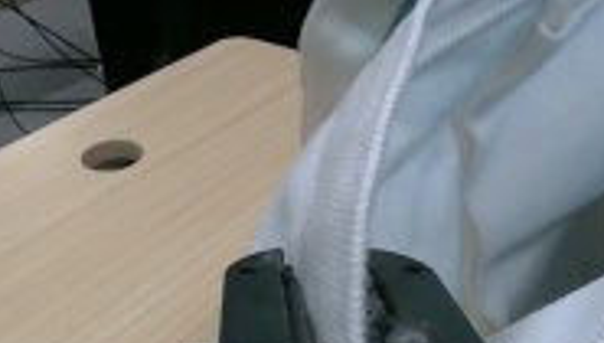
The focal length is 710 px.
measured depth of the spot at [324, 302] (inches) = 3.6
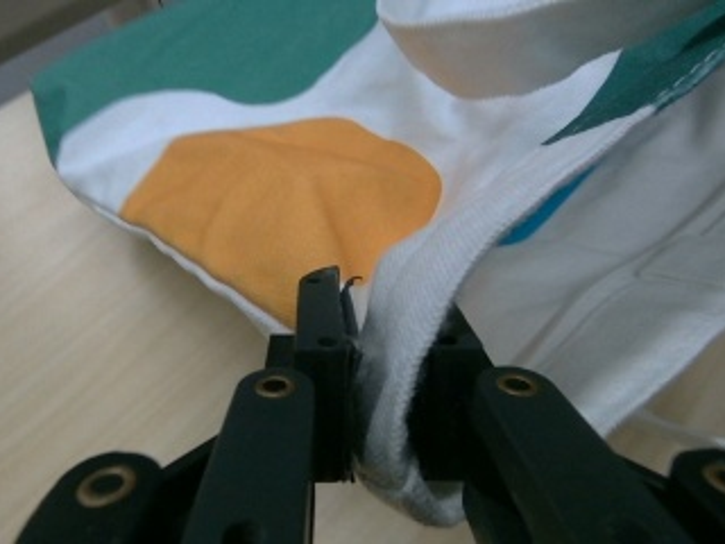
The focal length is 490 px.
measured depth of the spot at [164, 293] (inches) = 10.3
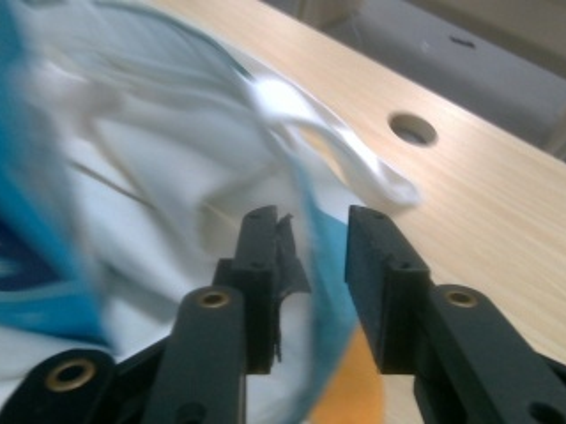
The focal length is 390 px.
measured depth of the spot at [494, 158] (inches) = 15.0
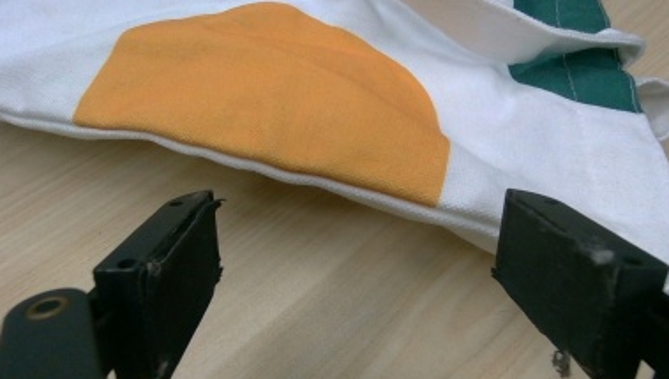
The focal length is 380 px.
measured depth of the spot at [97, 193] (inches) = 6.4
